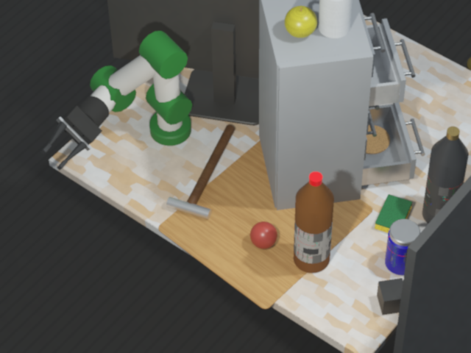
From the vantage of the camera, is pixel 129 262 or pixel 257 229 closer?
pixel 257 229

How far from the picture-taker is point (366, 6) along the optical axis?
204.19 inches

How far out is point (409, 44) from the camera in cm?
392.6

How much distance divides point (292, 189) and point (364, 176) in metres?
0.190

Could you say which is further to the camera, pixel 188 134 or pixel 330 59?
pixel 188 134

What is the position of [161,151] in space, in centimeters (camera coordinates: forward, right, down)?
(369.5, -18.9, -6.3)

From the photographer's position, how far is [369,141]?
144.62 inches

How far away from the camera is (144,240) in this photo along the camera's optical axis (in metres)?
4.542

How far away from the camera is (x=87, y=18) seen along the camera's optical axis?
516.5 centimetres

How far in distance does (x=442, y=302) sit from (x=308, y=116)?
1.703 ft

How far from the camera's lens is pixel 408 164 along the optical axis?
3557 millimetres

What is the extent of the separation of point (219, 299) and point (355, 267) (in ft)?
3.299

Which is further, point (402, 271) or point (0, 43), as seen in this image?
point (0, 43)

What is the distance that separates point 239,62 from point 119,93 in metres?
0.320

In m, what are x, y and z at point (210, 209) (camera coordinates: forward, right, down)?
(3.546, -0.060, 0.082)

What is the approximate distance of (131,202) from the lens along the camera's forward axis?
141.45 inches

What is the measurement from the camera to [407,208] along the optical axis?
3538 mm
